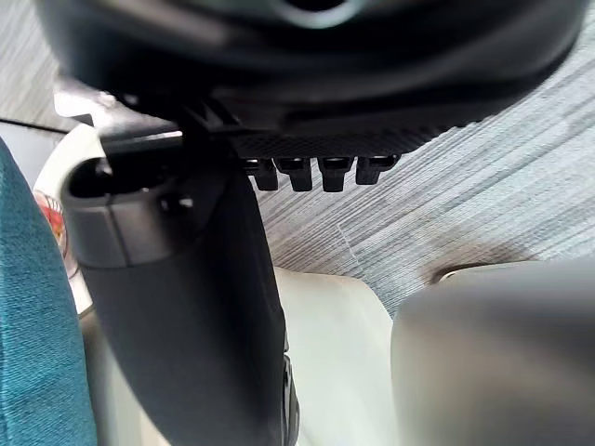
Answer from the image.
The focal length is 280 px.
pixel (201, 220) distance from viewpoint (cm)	5.2
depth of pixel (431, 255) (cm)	62.0
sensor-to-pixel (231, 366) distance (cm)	6.2
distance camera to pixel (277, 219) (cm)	75.9
